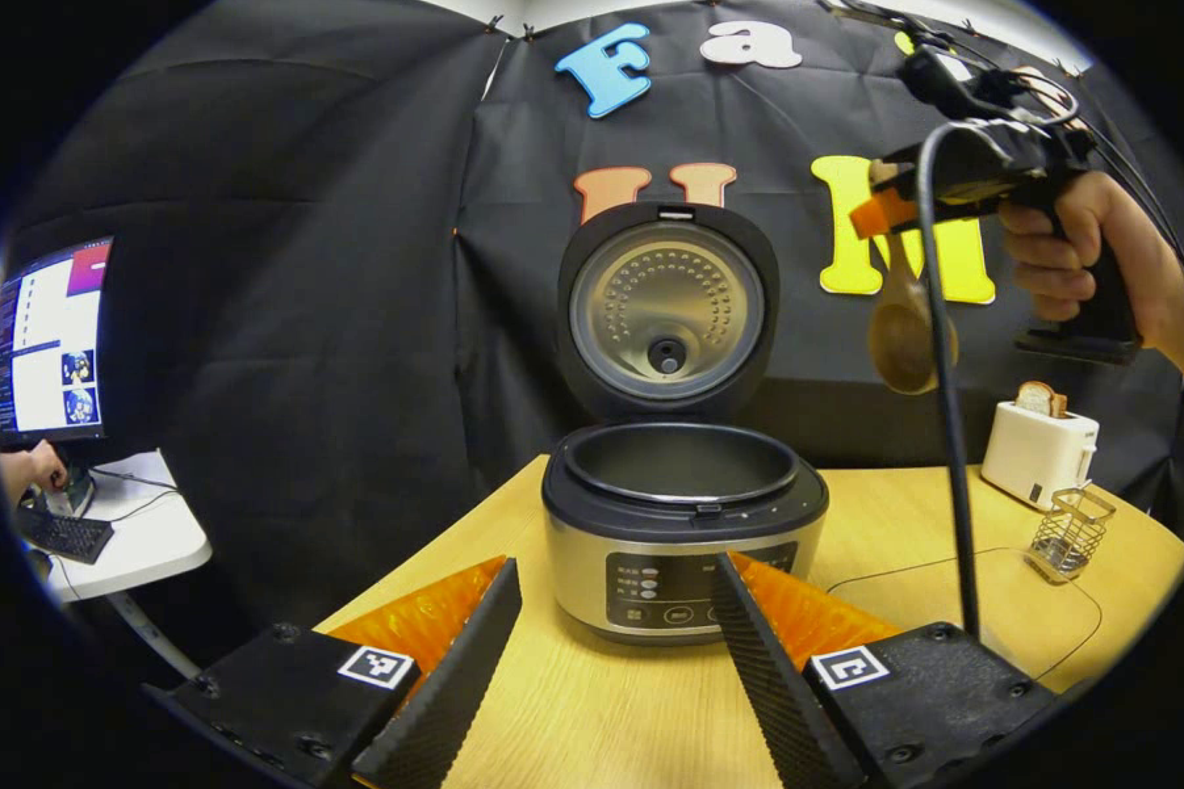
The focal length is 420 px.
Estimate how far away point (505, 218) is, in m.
0.74
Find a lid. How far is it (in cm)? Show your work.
Location: (668, 263)
Edge pixels: (558, 308), (774, 314)
Apparent size = sqrt((774 - 558)^2 + (314 - 308)^2) = 216 px
Physical size: about 20.2 cm
Distance from the camera = focal length * physical size / apparent size = 420 * 20.2 / 216 = 39.3 cm
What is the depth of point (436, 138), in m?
0.68
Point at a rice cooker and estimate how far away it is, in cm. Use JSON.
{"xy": [674, 486], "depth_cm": 25.0}
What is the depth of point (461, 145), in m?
0.73
